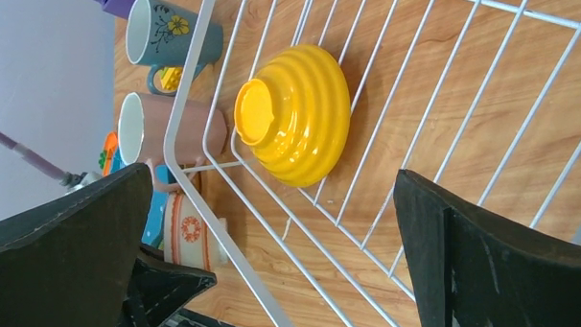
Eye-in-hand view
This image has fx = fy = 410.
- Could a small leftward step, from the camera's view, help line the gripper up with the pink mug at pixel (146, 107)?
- yes
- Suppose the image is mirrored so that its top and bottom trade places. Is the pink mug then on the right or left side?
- left
